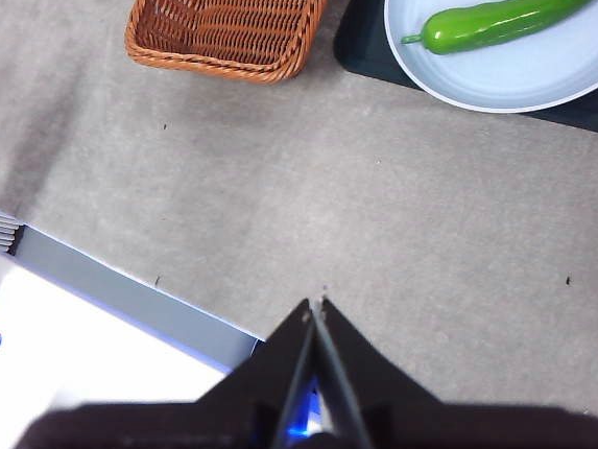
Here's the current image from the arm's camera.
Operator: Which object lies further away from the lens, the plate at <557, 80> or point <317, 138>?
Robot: point <317, 138>
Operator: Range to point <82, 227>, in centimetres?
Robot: 50.6 centimetres
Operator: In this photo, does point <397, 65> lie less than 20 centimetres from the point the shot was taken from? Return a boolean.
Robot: false
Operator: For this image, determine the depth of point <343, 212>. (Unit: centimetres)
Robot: 39.3 centimetres
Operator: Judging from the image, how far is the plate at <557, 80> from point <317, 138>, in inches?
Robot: 7.5 inches
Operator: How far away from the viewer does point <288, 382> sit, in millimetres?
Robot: 86 millimetres
